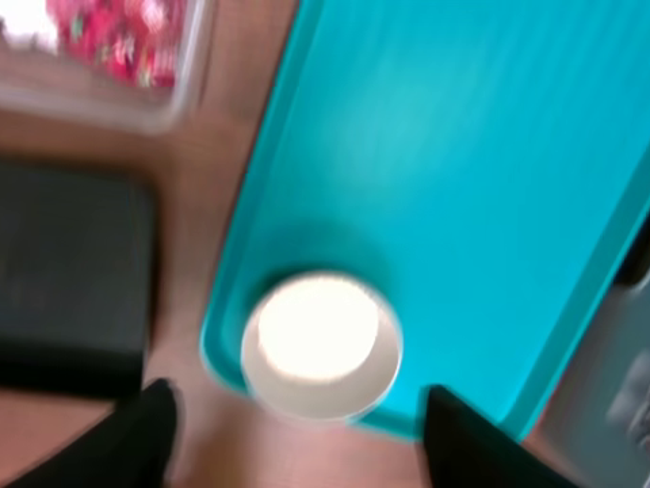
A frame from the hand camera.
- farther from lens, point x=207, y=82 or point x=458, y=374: point x=458, y=374
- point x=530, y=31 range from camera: 32.7 cm
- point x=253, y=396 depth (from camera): 39.0 cm
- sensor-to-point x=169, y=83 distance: 31.6 cm
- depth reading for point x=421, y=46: 32.4 cm
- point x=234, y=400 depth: 39.0 cm
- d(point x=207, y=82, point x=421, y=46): 15.9 cm
